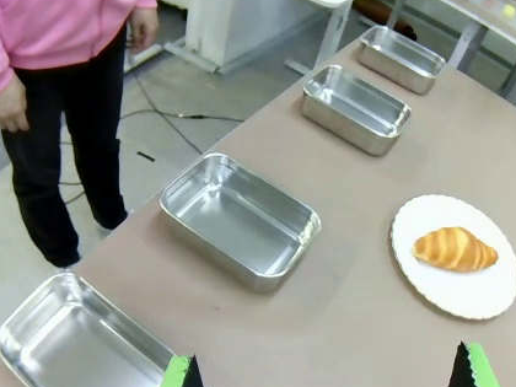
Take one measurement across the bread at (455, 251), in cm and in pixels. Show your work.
True span ~ 6.8 cm
Edges: (455, 226), (455, 272)
Apparent span = 272 - 226 = 46 px
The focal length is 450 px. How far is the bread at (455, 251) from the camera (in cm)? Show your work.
Depth = focal length * true span / apparent span = 450 * 6.8 / 46 = 66.5 cm
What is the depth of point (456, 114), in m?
0.900
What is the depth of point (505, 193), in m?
0.785
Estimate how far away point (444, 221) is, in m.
0.684
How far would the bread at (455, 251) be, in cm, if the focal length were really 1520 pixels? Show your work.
Depth = focal length * true span / apparent span = 1520 * 6.8 / 46 = 224.7 cm
